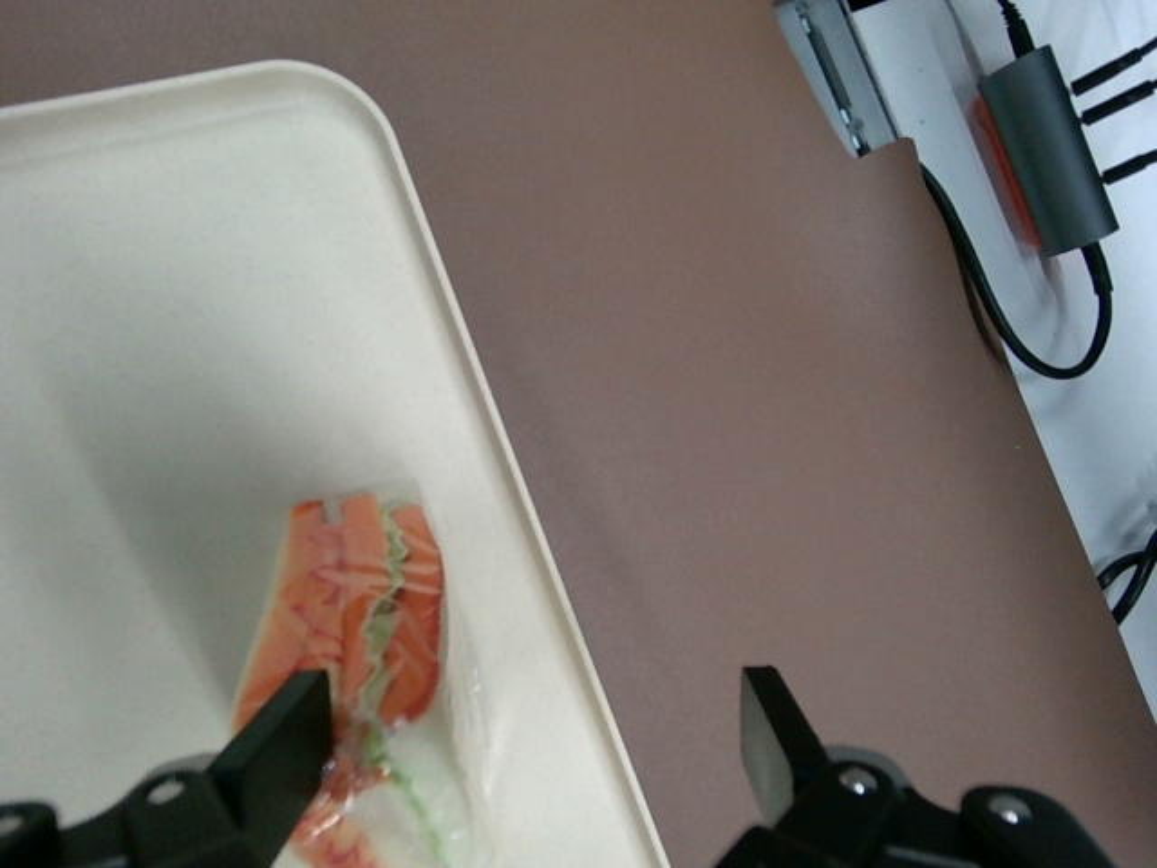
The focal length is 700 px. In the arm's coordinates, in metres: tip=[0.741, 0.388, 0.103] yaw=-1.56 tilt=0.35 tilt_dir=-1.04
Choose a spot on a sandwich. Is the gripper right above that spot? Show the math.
Sandwich: pixel (364, 624)
Spot straight below the gripper: (474, 595)
Error right in the image ≈ -0.038 m
Error up in the image ≈ 0.005 m (measured parallel to the ground, though from here the point appears below the landing spot)
Image right, in the arm's axes = (cos(yaw), sin(yaw)) = (cos(-1.56), sin(-1.56)) = (0.011, -1.000)
Image up, in the arm's axes = (-sin(yaw), cos(yaw)) = (1.000, 0.011)
Move = error right · image right + error up · image up = -0.038 · (0.011, -1.000) + 0.005 · (1.000, 0.011) = (0.005, 0.038) m
Goal = tip + move = (0.741, 0.388) + (0.005, 0.038) = (0.746, 0.426) m
Length of the move = √(0.005² + 0.038²) = 0.038 m
Lined up (within 0.02 m)? 0.038 ≥ 0.02, so no
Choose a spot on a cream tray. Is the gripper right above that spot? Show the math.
Cream tray: pixel (183, 362)
Spot straight below the gripper: (474, 595)
Error right in the image ≈ -0.096 m
Error up in the image ≈ 0.083 m
Image right, in the arm's axes = (cos(yaw), sin(yaw)) = (cos(-1.56), sin(-1.56)) = (0.011, -1.000)
Image up, in the arm's axes = (-sin(yaw), cos(yaw)) = (1.000, 0.011)
Move = error right · image right + error up · image up = -0.096 · (0.011, -1.000) + 0.083 · (1.000, 0.011) = (0.082, 0.097) m
Goal = tip + move = (0.741, 0.388) + (0.082, 0.097) = (0.823, 0.485) m
Length of the move = √(0.082² + 0.097²) = 0.127 m
Lined up (within 0.02 m)? 0.127 ≥ 0.02, so no
